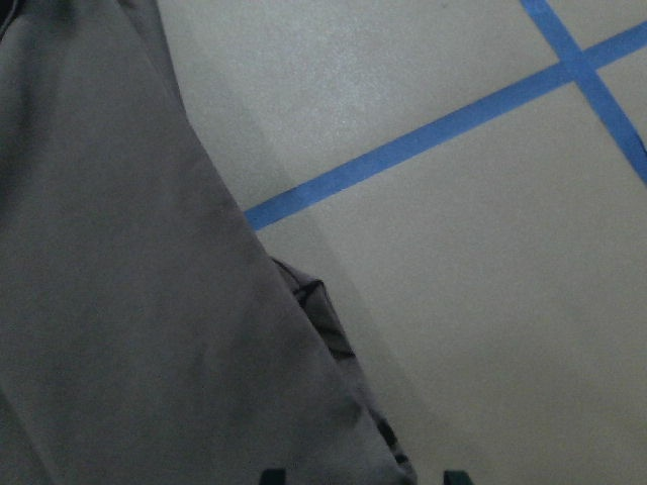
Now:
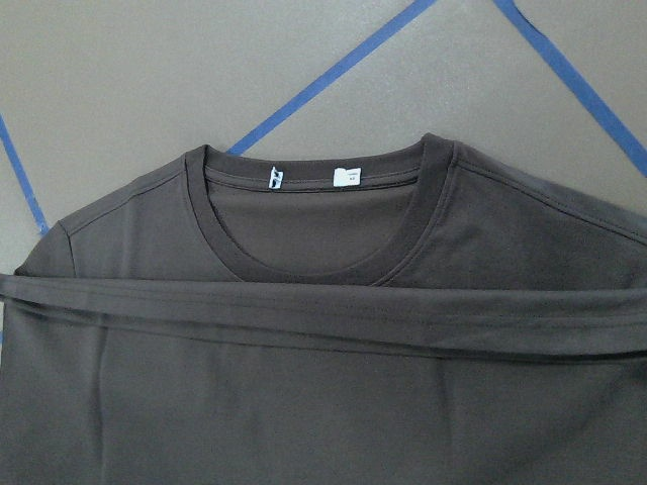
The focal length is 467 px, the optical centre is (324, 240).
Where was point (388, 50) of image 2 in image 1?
[426, 165]
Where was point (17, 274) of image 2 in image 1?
out of view
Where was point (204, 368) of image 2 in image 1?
out of view
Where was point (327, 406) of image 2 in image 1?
out of view
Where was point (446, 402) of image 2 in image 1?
out of view
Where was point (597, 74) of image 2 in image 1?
out of view
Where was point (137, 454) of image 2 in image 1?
out of view
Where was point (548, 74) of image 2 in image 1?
out of view
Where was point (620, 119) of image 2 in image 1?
out of view
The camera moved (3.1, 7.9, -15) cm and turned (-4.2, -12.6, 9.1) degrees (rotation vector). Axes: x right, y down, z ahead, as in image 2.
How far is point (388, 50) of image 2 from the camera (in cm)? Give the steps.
In image 1: (426, 165)
Lens distortion: small
Corrected for the turn = (426, 165) rotated by (4.2, 12.6, -9.1) degrees = (526, 97)
Parallax in x = 526 − 388 = 138 px
Pixels from centre = 526 − 324 = 202 px
Depth = (focal length × move right − pixels from centre × move ahead) / parallax = (467 × 3.1 − 202 × (-15)) / 138 = (1447.7 − (-3030)) / 138 = 4477.7 / 138 = 32.4 cm
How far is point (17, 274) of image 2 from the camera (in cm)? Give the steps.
In image 1: out of view, so can't triangulate
Estimated depth ≈ 40.8 cm
